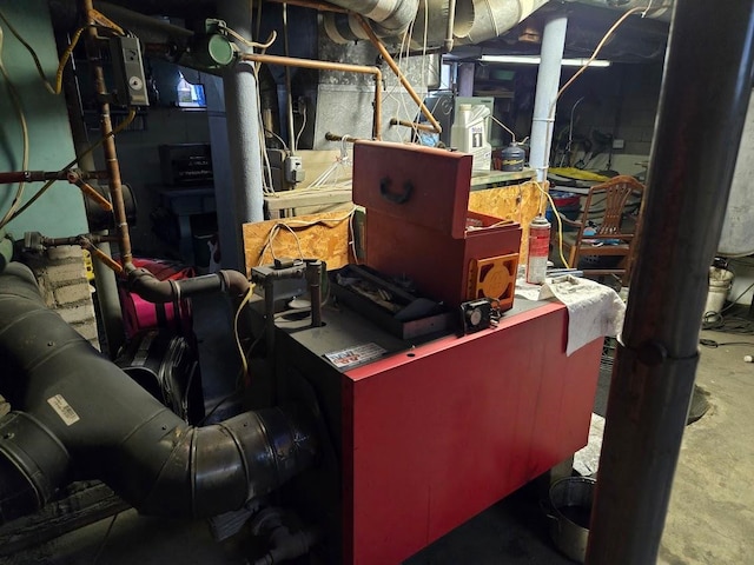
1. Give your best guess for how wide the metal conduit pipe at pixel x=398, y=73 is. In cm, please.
2.6cm
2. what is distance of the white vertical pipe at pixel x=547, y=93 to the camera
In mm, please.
3290mm
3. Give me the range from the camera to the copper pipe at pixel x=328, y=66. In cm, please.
228.6cm
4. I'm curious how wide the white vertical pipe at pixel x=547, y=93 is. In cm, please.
10.4cm
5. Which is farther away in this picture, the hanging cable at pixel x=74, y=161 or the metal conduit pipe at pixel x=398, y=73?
the metal conduit pipe
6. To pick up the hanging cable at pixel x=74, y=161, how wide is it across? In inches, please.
0.5in
